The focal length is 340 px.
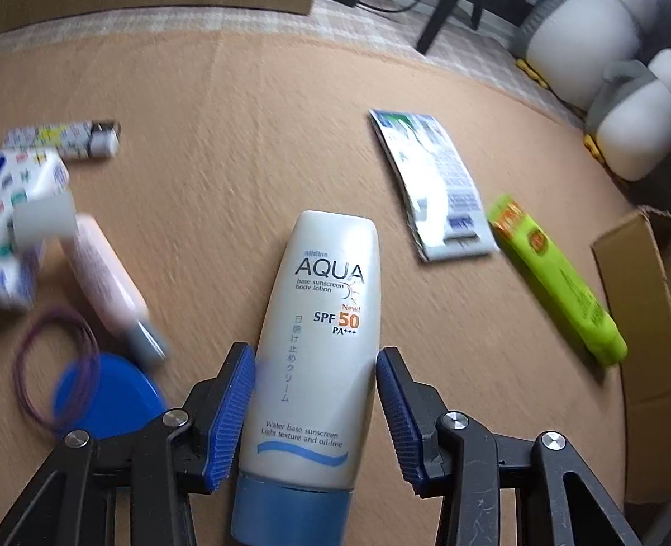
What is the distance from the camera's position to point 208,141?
0.556ft

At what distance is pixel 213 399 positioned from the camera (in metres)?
0.085

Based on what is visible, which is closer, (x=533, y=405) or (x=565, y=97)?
(x=533, y=405)

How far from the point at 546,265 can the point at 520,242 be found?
0.025 metres

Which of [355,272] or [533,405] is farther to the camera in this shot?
[533,405]

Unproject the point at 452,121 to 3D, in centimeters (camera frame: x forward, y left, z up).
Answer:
(24.2, -9.4, 11.8)

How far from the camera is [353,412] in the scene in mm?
115

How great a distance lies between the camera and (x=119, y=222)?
140 mm

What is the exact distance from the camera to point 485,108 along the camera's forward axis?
0.268 metres

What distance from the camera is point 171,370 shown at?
0.127 metres

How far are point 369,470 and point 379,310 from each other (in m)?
0.073

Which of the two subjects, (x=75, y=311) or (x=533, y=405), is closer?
(x=75, y=311)

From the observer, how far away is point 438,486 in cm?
6.7

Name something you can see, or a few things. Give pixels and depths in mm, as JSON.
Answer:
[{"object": "sunscreen tube", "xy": [314, 355], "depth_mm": 119}, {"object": "brown mat", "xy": [229, 132], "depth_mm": 176}]

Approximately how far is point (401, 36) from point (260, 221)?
263mm

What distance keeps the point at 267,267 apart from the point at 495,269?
0.453 feet

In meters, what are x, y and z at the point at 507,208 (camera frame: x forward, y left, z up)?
(0.217, -0.121, 0.044)

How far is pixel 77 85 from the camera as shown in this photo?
0.513ft
